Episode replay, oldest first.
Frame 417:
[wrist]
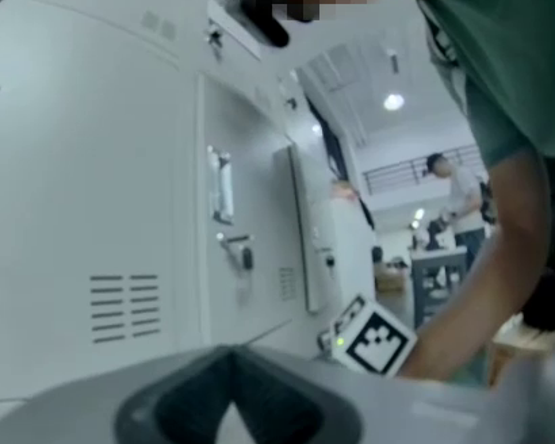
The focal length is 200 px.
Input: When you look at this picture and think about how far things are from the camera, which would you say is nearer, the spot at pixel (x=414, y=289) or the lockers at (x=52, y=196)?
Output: lockers at (x=52, y=196)
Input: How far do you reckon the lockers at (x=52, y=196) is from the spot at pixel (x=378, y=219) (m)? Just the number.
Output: 7.606
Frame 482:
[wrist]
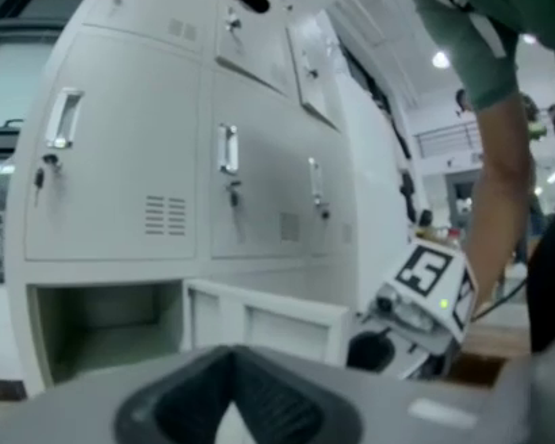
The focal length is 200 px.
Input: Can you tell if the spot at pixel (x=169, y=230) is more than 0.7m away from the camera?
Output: No
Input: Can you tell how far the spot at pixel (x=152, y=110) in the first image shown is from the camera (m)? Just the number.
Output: 0.215
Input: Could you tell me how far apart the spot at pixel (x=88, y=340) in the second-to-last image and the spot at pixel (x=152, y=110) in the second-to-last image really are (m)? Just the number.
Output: 0.269
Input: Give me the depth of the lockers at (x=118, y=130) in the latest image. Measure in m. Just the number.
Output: 0.254
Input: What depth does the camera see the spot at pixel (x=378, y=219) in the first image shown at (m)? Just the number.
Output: 6.820
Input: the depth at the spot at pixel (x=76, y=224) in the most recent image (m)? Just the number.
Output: 0.197
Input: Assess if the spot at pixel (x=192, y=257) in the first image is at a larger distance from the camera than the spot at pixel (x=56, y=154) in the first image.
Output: Yes
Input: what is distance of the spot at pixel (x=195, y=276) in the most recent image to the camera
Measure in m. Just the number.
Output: 0.315
